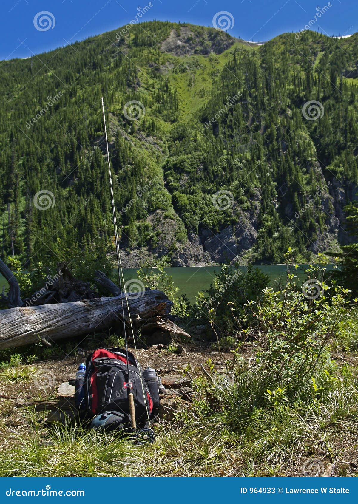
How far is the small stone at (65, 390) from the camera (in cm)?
411.3
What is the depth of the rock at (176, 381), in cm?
414.8
